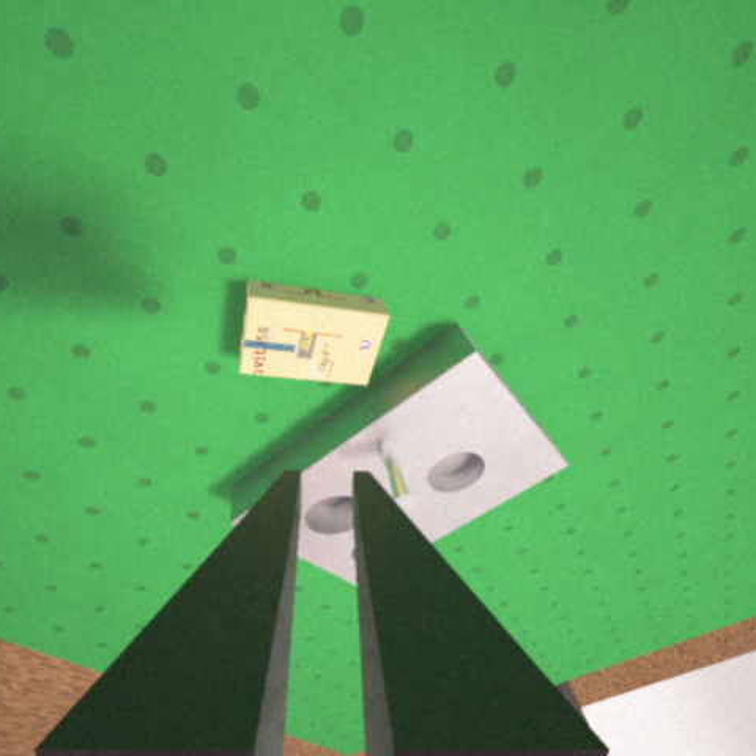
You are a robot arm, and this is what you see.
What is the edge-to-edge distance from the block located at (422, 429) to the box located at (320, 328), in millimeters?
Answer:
14
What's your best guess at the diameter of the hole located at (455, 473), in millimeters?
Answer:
36
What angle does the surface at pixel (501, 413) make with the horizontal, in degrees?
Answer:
0
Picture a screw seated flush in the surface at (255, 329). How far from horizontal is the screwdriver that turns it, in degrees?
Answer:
90
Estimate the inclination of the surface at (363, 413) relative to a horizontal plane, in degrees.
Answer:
90
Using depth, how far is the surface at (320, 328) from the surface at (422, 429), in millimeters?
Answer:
81
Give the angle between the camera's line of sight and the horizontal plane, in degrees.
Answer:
50
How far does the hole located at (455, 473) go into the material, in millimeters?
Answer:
13
